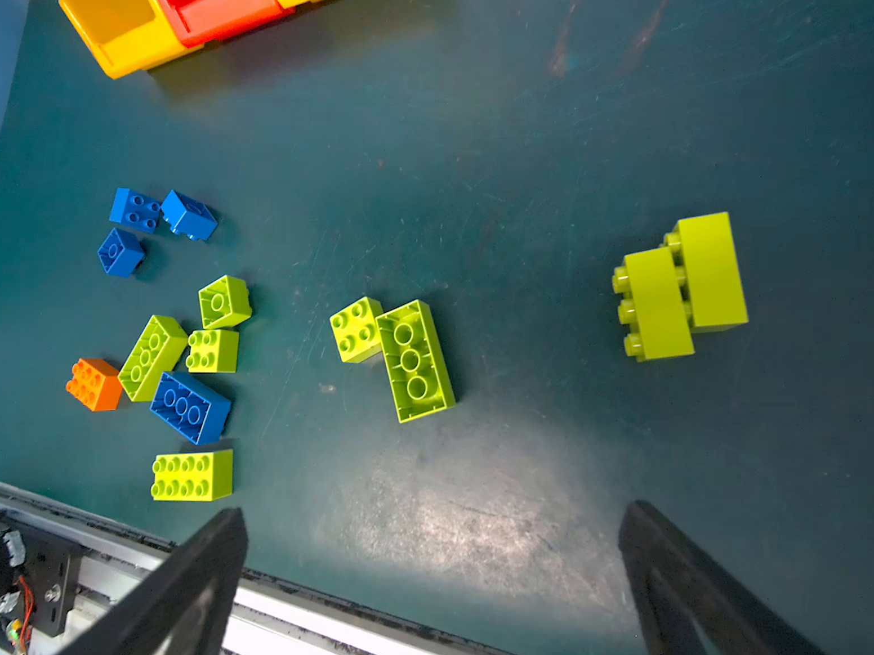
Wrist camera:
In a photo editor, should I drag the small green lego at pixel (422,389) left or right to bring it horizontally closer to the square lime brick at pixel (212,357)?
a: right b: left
b
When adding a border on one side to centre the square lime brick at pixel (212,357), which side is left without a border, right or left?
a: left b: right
b
